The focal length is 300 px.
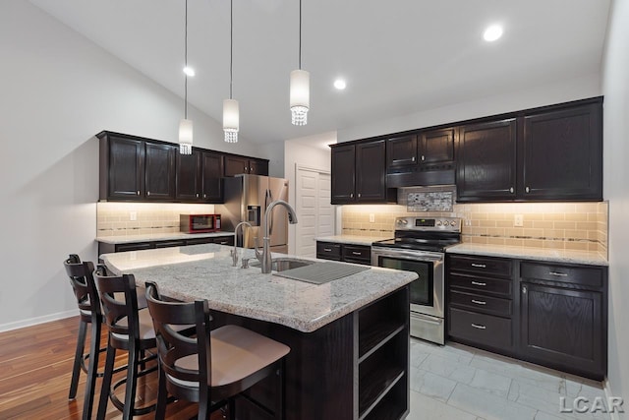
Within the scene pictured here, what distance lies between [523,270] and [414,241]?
1.10m

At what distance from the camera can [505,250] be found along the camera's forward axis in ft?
9.27

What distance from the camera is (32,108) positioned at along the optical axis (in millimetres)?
3535

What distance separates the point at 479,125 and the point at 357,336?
8.89 feet

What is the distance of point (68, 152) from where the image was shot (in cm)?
378

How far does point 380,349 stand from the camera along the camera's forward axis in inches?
70.8

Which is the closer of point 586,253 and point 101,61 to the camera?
point 586,253

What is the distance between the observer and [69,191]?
3795 millimetres

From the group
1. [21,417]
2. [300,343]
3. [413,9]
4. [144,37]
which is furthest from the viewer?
[144,37]

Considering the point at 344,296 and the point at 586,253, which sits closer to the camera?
the point at 344,296

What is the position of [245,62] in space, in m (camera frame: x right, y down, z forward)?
(-0.86, -1.83, 3.77)

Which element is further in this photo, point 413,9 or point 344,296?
point 413,9

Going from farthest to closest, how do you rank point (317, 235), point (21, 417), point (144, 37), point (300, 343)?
point (317, 235) → point (144, 37) → point (21, 417) → point (300, 343)

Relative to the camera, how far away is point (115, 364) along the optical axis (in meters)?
2.49

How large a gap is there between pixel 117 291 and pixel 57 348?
90.9 inches

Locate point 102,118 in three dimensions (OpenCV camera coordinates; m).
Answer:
(-2.83, -1.22, 4.04)

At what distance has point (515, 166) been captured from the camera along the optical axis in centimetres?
290

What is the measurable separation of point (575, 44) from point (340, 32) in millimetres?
2024

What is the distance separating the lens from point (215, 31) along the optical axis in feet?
11.1

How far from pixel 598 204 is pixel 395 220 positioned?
195 cm

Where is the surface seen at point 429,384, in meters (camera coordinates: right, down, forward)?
(0.88, 1.32, 2.30)

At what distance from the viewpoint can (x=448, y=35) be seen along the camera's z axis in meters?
2.71

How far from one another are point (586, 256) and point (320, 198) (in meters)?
4.49
